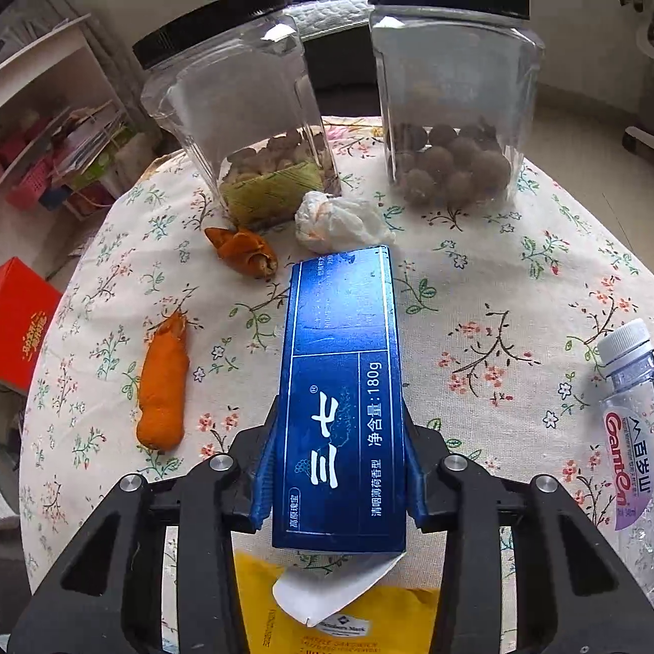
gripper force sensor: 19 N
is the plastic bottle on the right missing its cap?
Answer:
no, the cap is on
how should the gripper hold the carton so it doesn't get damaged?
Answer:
gently by its sides, without crushing it
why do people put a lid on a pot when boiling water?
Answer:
the lid traps heat so the water boils faster.
If you measured from the camera, would the blue box located at column 343, row 398 or the crumpled tissue located at column 341, row 224 be closer?
Answer:
The blue box.
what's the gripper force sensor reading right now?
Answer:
the gripper force sensor reads 19 newtons.
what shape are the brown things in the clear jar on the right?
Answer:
round, like little balls
